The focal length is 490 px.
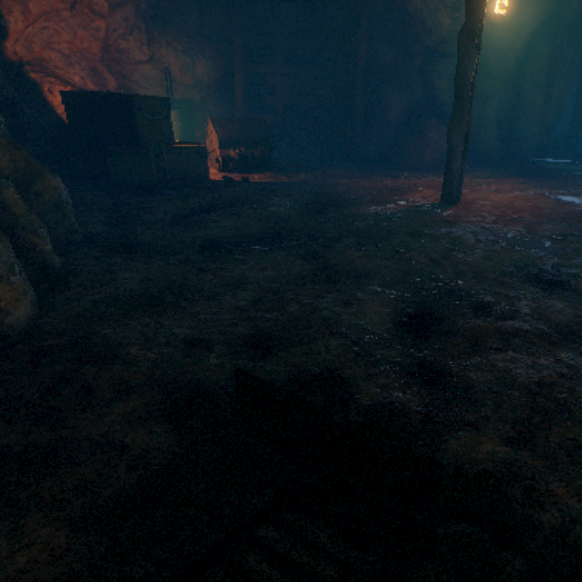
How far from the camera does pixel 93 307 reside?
5.32 m

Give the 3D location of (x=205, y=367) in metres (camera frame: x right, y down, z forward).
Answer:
(-0.68, 0.64, 4.11)

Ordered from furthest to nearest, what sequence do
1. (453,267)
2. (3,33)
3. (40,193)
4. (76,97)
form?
(3,33)
(76,97)
(40,193)
(453,267)

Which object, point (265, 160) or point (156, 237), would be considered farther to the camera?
point (265, 160)

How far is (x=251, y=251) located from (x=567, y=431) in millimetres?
5010

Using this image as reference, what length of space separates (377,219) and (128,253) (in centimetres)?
392

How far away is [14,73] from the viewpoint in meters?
12.4

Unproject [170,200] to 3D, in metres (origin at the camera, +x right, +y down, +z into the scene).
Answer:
(-2.15, -1.59, 9.86)

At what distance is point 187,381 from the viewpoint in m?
3.93

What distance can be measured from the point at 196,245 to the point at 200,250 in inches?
7.3

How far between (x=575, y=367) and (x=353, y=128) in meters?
12.9

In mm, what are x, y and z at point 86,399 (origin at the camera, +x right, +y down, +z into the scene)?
(-1443, 807, 3743)

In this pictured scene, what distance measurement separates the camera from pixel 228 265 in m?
6.67

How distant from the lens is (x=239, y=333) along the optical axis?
15.7 ft

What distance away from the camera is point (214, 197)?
401 inches

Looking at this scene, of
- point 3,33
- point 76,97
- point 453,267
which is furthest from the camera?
point 3,33

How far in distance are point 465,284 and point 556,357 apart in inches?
84.0

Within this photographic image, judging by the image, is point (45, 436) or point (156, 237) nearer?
point (45, 436)

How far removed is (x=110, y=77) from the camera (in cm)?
1488

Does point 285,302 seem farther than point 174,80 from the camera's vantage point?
No

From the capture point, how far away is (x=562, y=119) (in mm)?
25503

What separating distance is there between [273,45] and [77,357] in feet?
44.0

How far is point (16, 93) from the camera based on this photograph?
11937 millimetres
